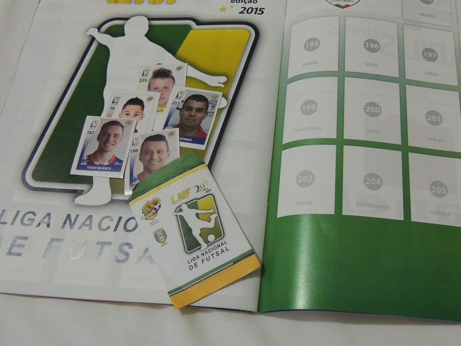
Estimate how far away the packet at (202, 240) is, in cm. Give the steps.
Edges: (158, 169), (221, 288)
Physical size ≈ 9.1 cm
Size in the image = √((221 - 158)² + (288 - 169)²) = 135 px
Focal length ≈ 630 px
Distance = focal length · physical size / size in the image = 630 · 9.1 / 135 = 42.5 cm
